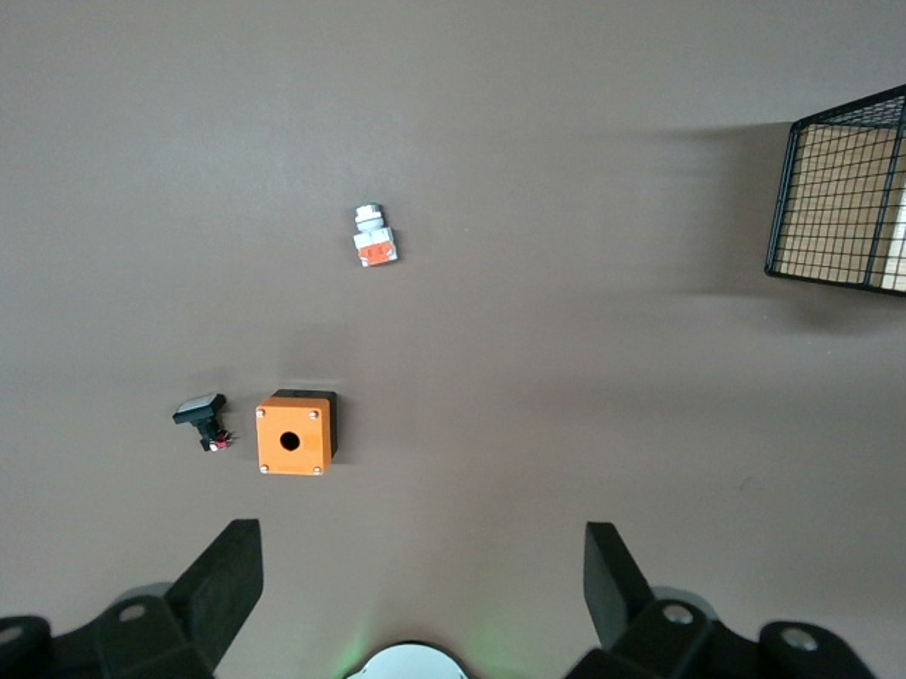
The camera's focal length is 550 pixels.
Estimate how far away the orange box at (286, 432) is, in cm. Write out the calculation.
Real size ~ 8.3 cm
Opposite edges: (258, 432), (336, 432)
Apparent size = 336 - 258 = 78 px
Distance from the camera = focal length * real size / apparent size = 550 * 8.3 / 78 = 58.5 cm
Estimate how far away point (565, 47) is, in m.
0.551
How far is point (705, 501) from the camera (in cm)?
65.3
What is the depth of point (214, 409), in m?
0.628
